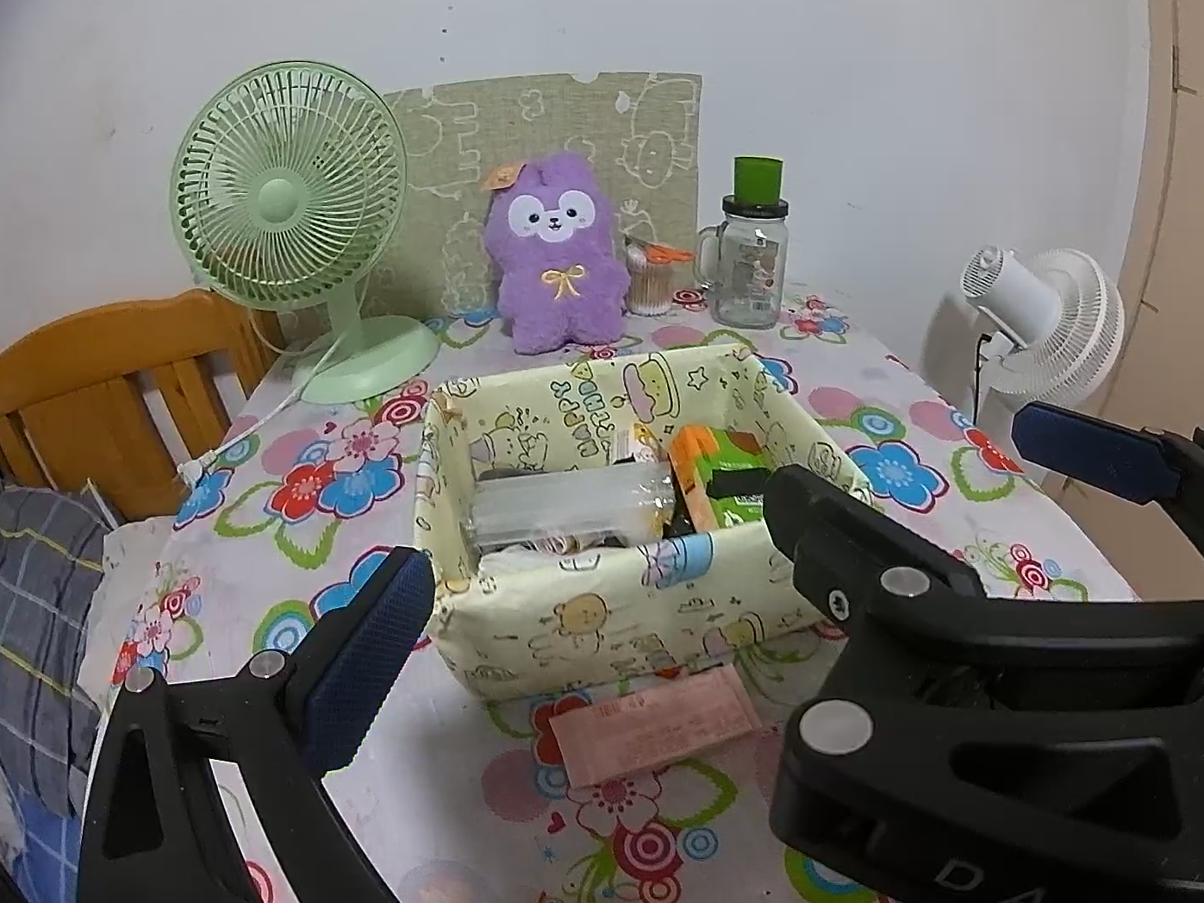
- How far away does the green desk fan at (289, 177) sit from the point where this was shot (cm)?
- Somewhere near 30.4 centimeters.
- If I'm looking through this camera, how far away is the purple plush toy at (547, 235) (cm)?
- It's 50.6 centimeters away.
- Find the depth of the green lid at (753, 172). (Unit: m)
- 0.501 meters from the camera.
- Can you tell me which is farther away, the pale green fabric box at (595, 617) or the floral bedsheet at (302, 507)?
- The floral bedsheet, by depth.
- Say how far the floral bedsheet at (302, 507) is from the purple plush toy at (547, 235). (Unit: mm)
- I'd say 341 millimeters.
